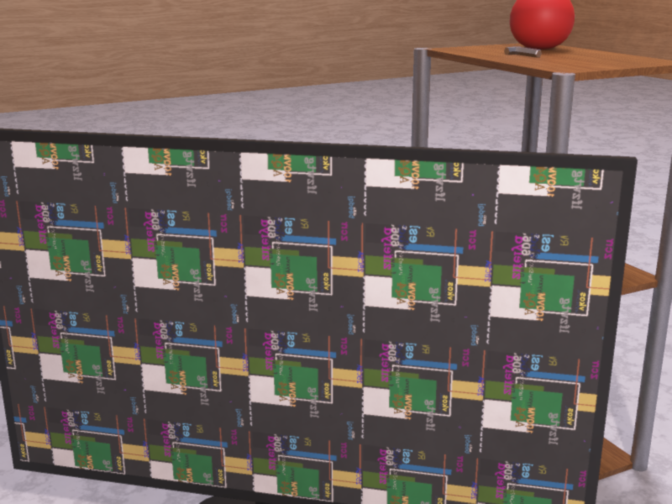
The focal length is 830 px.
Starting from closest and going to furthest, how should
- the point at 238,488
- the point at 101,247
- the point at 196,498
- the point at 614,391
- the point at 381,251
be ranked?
the point at 381,251
the point at 101,247
the point at 238,488
the point at 196,498
the point at 614,391

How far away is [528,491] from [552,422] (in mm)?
67

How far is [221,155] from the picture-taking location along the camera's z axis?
64.3 cm

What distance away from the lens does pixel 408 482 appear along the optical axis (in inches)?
27.72

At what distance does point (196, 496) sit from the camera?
2.870 feet

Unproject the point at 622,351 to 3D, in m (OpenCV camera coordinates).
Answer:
(0.410, 0.142, 1.192)

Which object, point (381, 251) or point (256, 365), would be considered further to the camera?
point (256, 365)

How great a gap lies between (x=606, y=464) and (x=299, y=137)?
1.825 m

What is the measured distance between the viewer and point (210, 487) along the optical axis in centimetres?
75.1

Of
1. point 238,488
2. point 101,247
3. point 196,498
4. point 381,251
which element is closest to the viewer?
point 381,251

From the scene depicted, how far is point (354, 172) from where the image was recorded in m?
0.625

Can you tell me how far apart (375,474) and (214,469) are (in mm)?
145

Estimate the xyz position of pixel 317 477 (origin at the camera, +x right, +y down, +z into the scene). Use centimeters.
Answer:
(-1.6, 19.5, 72.2)

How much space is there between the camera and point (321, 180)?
63.2cm

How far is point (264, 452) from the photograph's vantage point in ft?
2.380

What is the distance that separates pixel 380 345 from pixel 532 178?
179 millimetres

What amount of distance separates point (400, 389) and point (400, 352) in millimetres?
33

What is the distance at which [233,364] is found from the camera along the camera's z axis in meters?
0.702

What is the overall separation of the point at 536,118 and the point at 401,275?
430mm

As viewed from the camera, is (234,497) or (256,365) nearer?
(256,365)

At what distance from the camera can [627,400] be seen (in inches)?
41.80

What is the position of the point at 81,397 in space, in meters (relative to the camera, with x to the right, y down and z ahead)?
(-0.228, 0.131, 0.748)
